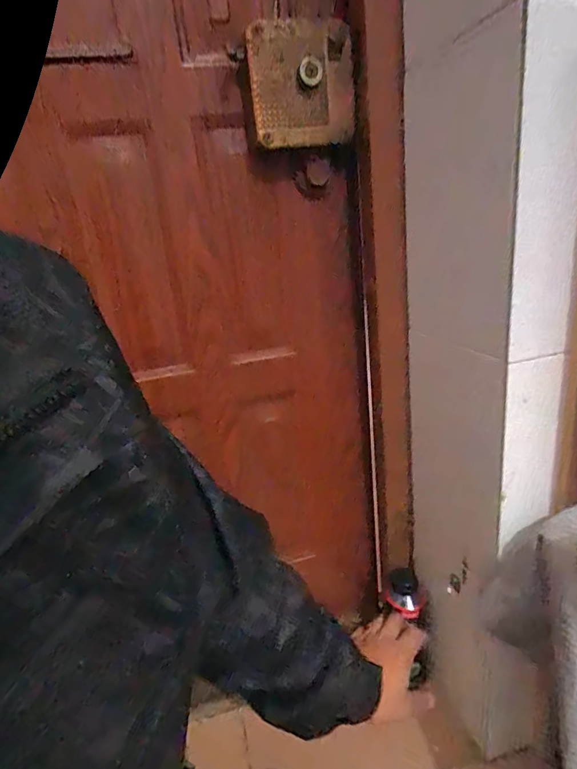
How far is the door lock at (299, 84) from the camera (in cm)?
56.7
